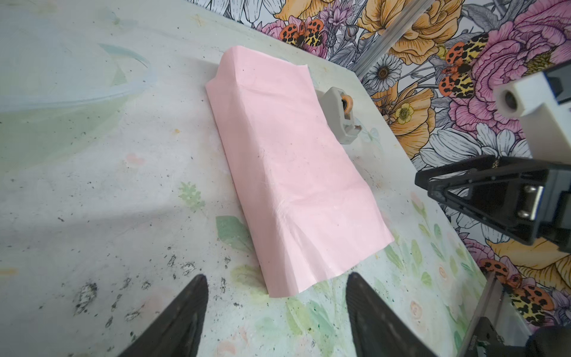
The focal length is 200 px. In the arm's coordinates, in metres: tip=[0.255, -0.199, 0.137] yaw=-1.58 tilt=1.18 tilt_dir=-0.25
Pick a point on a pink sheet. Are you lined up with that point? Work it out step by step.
Pink sheet: at (316, 223)
Going straight down, the gripper lands at: (207, 311)
Offset right in the picture ~ 0.066 m
Offset up in the picture ~ 0.061 m
Picture right, in the arm's axes = (cos(yaw), sin(yaw)) = (cos(-1.58), sin(-1.58)) = (-0.009, -1.000)
Picture up, in the arm's axes = (-sin(yaw), cos(yaw)) = (1.000, -0.009)
Move = offset right * picture right + offset up * picture up = 0.066 * (-0.009, -1.000) + 0.061 * (1.000, -0.009) = (0.060, -0.067) m
Goal = tip + move = (0.255, -0.199) + (0.060, -0.067) = (0.315, -0.266) m
Distance to move = sqrt(0.060**2 + (-0.067)**2) = 0.090 m
Lined up (within 0.02 m)? 0.090 >= 0.02, so no
